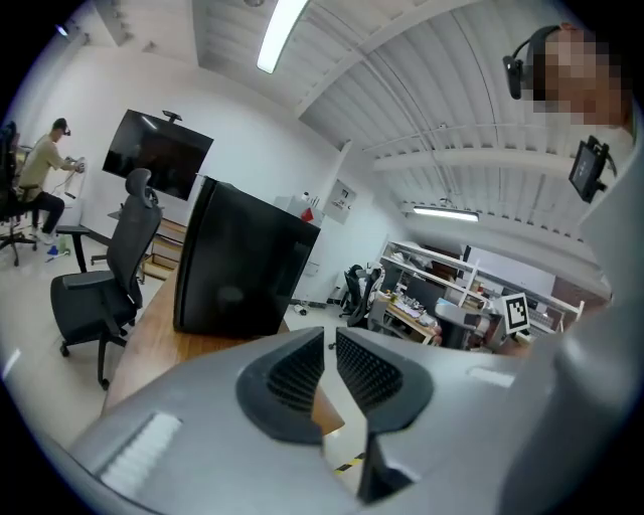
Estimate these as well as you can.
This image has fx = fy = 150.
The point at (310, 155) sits 2.01 metres from the camera.
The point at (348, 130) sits 1.88 metres from the camera.
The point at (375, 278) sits 1.63 metres from the camera.
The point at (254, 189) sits 1.78 metres from the camera.
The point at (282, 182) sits 1.93 metres from the camera.
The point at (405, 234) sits 3.82 metres from the camera.
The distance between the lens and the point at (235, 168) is 1.59 metres.
